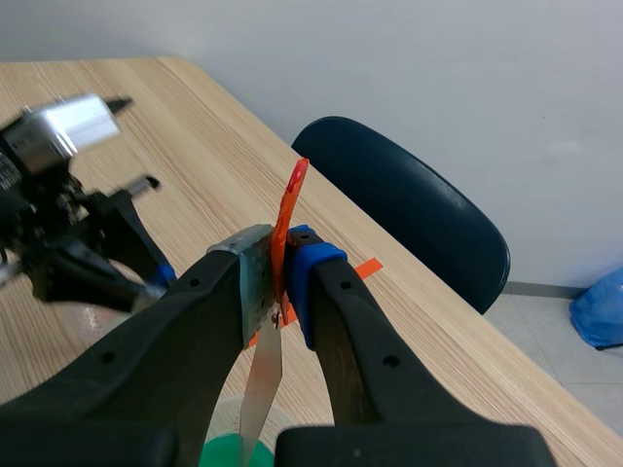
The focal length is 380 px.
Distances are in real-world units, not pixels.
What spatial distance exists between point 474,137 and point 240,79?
66.0 centimetres

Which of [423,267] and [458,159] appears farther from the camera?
[458,159]

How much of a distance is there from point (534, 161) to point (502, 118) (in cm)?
22.2

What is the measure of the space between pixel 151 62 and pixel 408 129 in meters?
0.65

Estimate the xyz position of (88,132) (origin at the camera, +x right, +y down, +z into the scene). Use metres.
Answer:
(-0.128, -0.055, 0.210)

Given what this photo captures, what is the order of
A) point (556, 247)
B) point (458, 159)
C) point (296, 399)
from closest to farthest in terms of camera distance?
1. point (296, 399)
2. point (458, 159)
3. point (556, 247)

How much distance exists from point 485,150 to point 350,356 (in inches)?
46.53

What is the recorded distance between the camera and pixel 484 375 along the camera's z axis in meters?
0.46

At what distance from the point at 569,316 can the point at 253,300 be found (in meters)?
2.01

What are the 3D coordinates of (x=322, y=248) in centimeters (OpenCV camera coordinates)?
(0.1, 0.5, 10.7)

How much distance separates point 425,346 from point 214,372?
421 millimetres

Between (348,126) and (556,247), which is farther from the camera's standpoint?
(556,247)

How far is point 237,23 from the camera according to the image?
80.7cm

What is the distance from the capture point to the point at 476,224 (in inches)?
22.61

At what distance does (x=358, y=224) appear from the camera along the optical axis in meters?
0.60

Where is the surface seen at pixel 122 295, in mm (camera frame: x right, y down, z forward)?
(-120, 40, 233)

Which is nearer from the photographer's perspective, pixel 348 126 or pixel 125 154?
pixel 125 154

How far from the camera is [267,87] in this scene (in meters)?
0.91

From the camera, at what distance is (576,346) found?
1591 mm

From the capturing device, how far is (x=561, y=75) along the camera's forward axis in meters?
0.96

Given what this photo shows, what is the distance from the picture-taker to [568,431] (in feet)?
1.43

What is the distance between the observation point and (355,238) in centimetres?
57.5

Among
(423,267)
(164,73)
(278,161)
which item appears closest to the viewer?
(423,267)
